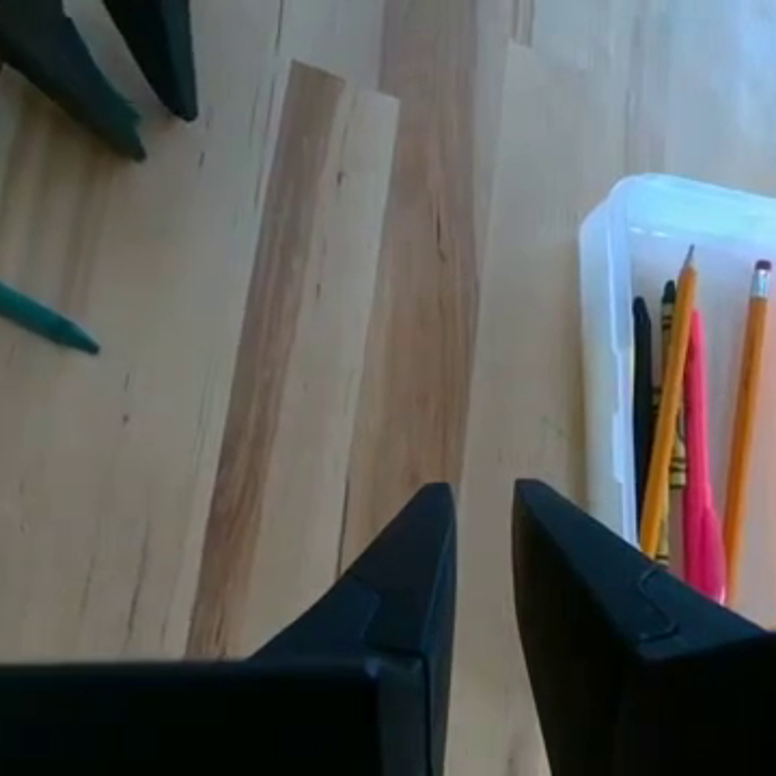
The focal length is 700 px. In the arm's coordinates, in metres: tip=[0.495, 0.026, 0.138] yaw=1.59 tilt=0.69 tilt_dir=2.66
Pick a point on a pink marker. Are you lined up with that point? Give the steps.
Pink marker: at (701, 496)
Going straight down, the gripper lands at: (291, 533)
Gap right in the image ≈ 0.162 m
Gap up in the image ≈ 0.016 m
Image right, in the arm's axes = (cos(yaw), sin(yaw)) = (cos(1.59), sin(1.59)) = (-0.019, 1.000)
Image up, in the arm's axes = (-sin(yaw), cos(yaw)) = (-1.000, -0.019)
Move = gap right × image right + gap up × image up = 0.162 × (-0.019, 1.000) + 0.016 × (-1.000, -0.019) = (-0.019, 0.162) m
New position = tip + move = (0.495, 0.026) + (-0.019, 0.162) = (0.476, 0.188) m
Distance to move = √((-0.019)² + 0.162²) = 0.163 m
Lined up (within 0.02 m)? 0.163 ≥ 0.02, so no
